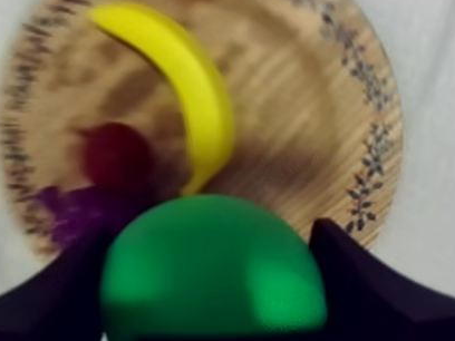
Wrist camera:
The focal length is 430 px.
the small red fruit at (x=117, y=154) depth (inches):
11.7
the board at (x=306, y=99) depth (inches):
12.3
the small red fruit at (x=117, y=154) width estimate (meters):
0.052
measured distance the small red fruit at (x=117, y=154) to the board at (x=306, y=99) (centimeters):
14.2
